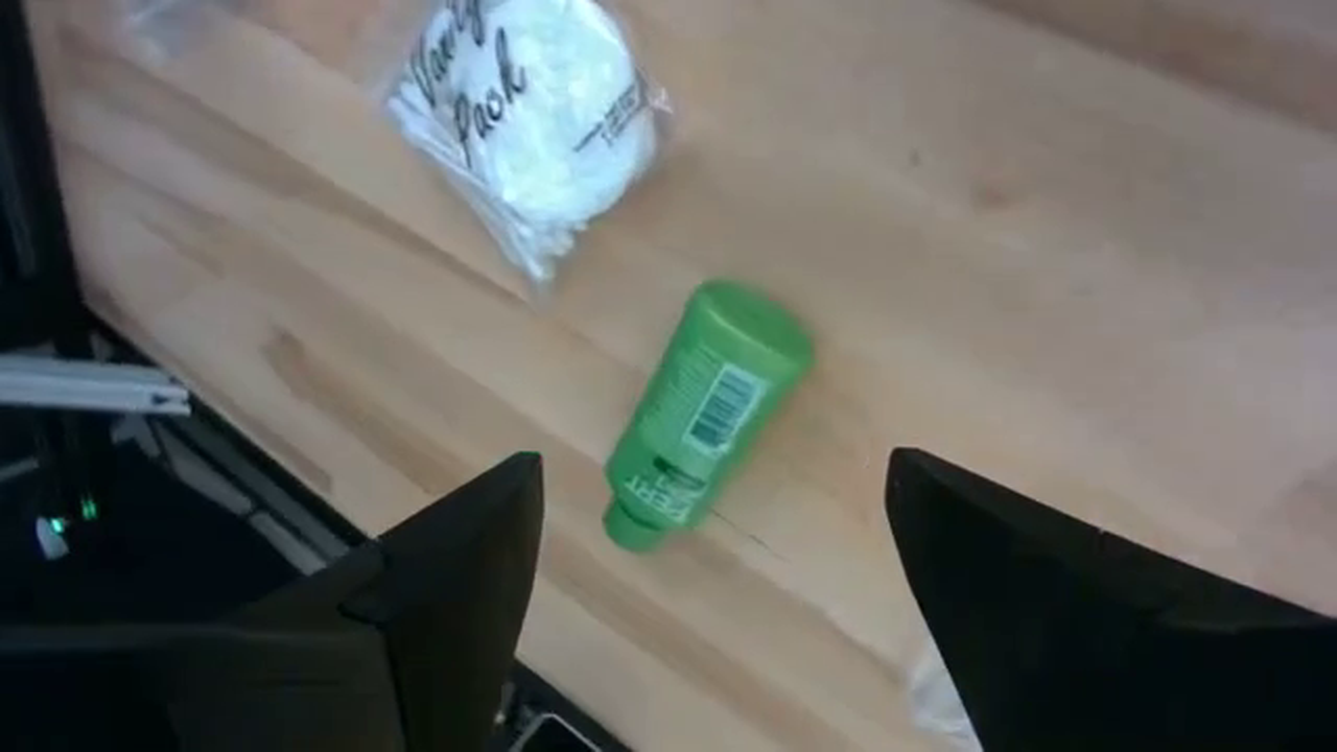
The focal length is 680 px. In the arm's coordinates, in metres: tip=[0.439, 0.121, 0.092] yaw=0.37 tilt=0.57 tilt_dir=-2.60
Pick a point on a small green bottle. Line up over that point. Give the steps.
Small green bottle: at (700, 418)
Where the gripper would land: (895, 315)
Gap right in the image ~ -0.042 m
Gap up in the image ~ -0.030 m
Image right, in the arm's axes = (cos(yaw), sin(yaw)) = (cos(0.37), sin(0.37)) = (0.932, 0.362)
Image up, in the arm's axes = (-sin(yaw), cos(yaw)) = (-0.362, 0.932)
Move = gap right * image right + gap up * image up = -0.042 * (0.932, 0.362) + (-0.030) * (-0.362, 0.932) = (-0.028, -0.043) m
Goal = tip + move = (0.439, 0.121) + (-0.028, -0.043) = (0.411, 0.078) m
Length of the move = sqrt((-0.028)**2 + (-0.043)**2) = 0.051 m
Lined up already (within 0.02 m)? 0.051 >= 0.02, so no
